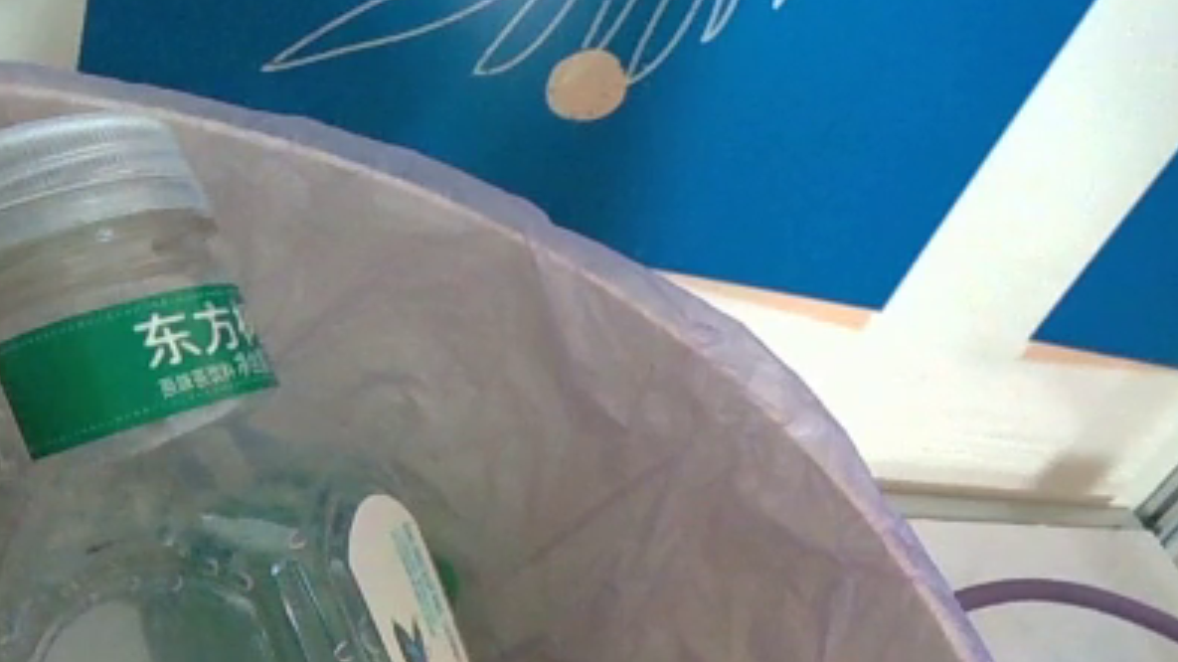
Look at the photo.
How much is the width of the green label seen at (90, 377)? 1.8 centimetres.
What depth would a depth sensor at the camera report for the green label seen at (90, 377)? 17.8 centimetres.
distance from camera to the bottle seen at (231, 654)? 17.6 centimetres.
